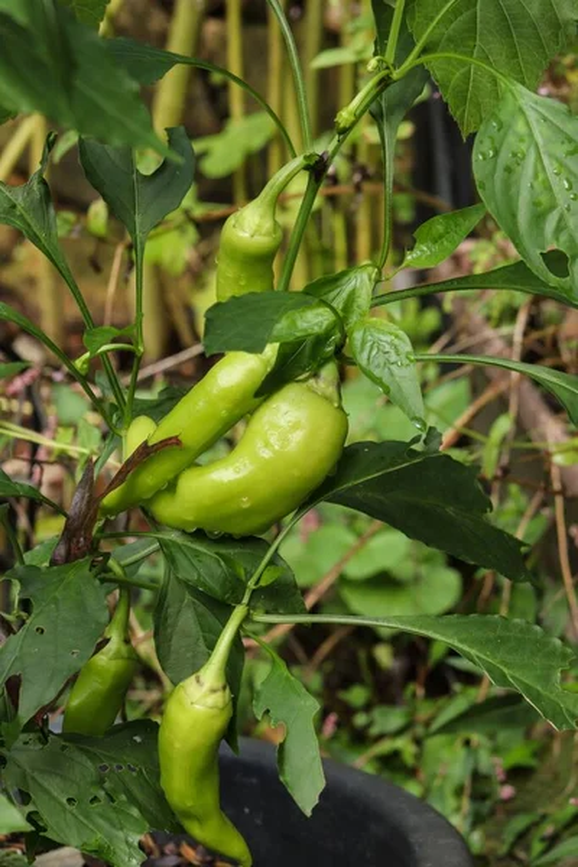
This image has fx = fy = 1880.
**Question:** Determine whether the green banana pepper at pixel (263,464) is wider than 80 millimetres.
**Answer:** Nope.

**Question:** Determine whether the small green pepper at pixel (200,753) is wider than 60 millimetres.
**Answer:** Nope.

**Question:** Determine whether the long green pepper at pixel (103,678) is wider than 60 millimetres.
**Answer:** Nope.

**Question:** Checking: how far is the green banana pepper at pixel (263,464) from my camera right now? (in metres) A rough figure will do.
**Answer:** ~0.84 metres.

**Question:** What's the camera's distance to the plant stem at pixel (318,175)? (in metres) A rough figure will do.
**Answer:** ~0.85 metres.

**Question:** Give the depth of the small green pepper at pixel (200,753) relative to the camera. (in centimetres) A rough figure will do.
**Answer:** ~85 centimetres.

